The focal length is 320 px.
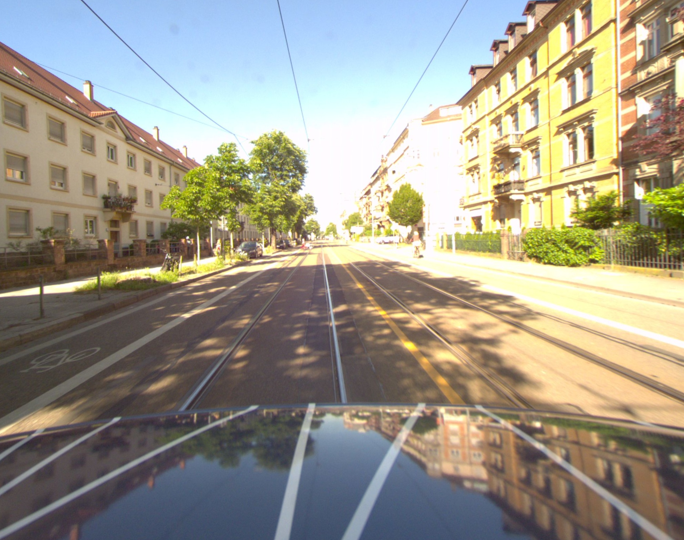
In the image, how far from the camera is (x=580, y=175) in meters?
20.4

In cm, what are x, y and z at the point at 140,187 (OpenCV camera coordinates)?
(-1835, -742, 2727)

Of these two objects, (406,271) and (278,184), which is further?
(278,184)

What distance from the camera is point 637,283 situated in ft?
32.1

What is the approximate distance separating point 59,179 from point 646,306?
89.9 ft

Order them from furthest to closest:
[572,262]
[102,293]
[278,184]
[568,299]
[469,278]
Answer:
[278,184] > [572,262] > [469,278] > [102,293] > [568,299]

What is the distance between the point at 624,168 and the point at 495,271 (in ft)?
33.9

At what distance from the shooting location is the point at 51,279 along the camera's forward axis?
11.4 meters

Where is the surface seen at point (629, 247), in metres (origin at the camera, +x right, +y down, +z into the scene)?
(9.68, -0.83, 12.00)

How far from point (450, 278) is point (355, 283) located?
3507 mm

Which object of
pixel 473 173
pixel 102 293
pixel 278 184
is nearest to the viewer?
pixel 102 293

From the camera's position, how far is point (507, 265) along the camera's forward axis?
15347mm

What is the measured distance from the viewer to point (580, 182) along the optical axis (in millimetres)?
20437

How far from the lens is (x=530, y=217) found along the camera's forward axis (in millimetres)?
25619

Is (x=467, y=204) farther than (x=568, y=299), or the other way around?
(x=467, y=204)

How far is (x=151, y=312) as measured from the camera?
789 centimetres

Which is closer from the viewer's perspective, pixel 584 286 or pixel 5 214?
pixel 584 286

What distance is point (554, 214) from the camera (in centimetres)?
2283

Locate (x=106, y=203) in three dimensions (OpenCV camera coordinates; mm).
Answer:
(-17821, -4960, 22595)

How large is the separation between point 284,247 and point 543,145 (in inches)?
1303

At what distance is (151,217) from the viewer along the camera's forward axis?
29308 millimetres

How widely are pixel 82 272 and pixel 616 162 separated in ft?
87.4

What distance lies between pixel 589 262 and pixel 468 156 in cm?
2471
